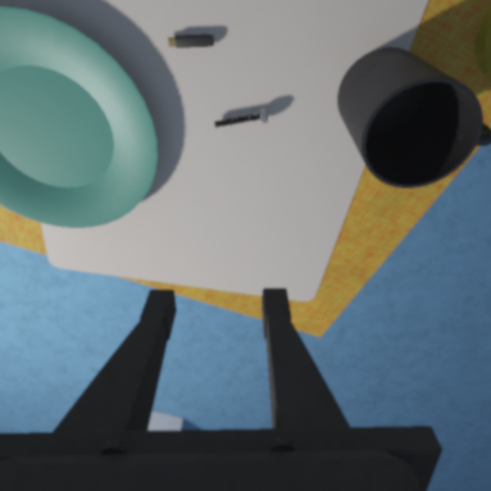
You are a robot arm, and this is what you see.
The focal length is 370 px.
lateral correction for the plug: left
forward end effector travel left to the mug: 10.8 inches
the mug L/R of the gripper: right
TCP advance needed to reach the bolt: 11.0 inches
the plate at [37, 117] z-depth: 15.4 inches
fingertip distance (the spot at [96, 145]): 13.2 inches
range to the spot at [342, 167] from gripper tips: 12.6 inches
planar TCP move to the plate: left by 8.3 inches, up by 0.3 inches
